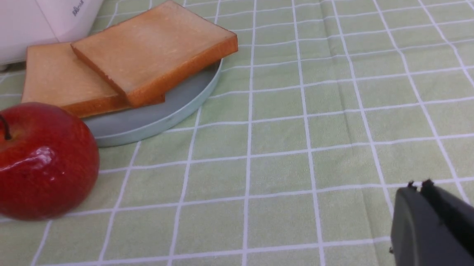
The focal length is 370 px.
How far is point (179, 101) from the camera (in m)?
0.351
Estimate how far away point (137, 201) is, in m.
0.278
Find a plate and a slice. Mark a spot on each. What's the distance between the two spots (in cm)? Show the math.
Plate: at (121, 127), depth ≈ 33.6 cm
Slice: at (156, 48), depth ≈ 35.2 cm
Gap across the image ≈ 7.9 cm
Depth gap = 35.2 - 33.6 = 1.6 cm
Straight-line distance = sqrt(gap across the image^2 + depth gap^2) = sqrt(7.9^2 + 1.6^2) = 8.1 cm
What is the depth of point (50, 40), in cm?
39.5
